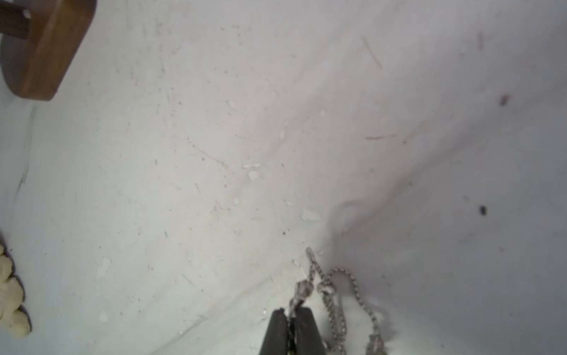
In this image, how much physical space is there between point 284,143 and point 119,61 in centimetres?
13.6

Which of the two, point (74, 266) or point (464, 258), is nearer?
point (464, 258)

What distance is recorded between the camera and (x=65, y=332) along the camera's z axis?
0.266m

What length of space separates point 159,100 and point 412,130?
0.143 m

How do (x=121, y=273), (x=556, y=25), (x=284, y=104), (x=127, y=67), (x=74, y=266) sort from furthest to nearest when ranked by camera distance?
(x=74, y=266) > (x=121, y=273) > (x=127, y=67) > (x=284, y=104) > (x=556, y=25)

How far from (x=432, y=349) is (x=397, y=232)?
0.047m

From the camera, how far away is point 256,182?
0.411 feet

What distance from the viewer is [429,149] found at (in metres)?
0.088

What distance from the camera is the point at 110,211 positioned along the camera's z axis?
193 mm

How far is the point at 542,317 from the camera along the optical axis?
7.7 cm

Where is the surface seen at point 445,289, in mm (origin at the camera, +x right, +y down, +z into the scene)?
(63, 40, 89)

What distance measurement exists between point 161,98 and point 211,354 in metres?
0.158

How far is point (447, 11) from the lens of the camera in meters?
0.081

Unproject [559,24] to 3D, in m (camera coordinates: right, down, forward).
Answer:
(0.082, -0.042, 0.069)

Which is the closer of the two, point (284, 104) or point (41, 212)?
point (284, 104)

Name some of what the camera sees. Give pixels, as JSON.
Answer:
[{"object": "chain watch", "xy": [301, 289]}]

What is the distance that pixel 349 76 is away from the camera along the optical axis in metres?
0.098

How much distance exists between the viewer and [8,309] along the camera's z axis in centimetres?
31.0
